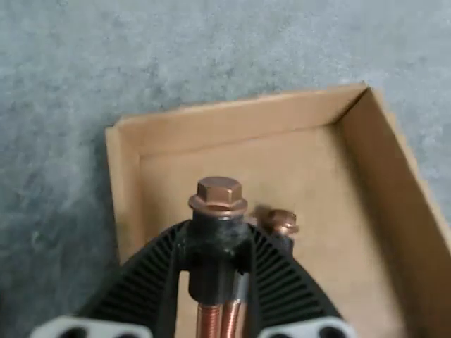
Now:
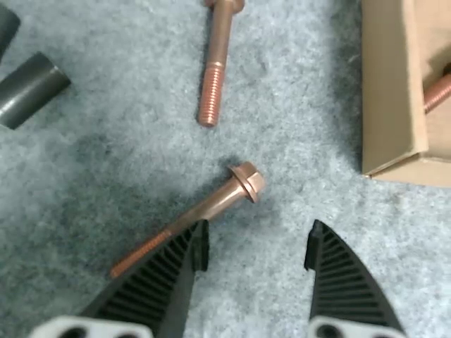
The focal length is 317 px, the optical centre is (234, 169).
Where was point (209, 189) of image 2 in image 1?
out of view
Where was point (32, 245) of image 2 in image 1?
out of view
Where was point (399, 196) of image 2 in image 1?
out of view
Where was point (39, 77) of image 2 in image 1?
out of view
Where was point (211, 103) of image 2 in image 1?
out of view
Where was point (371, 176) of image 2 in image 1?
out of view
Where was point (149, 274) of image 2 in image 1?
on the gripper
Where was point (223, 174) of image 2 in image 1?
out of view
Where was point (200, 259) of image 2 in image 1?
on the gripper
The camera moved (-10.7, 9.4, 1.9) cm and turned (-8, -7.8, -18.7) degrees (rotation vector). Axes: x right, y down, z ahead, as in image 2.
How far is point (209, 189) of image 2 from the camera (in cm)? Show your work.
In image 1: out of view, so can't triangulate
Depth ≈ 14.0 cm
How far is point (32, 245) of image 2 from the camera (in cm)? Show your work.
In image 1: out of view, so can't triangulate
Depth ≈ 12.8 cm
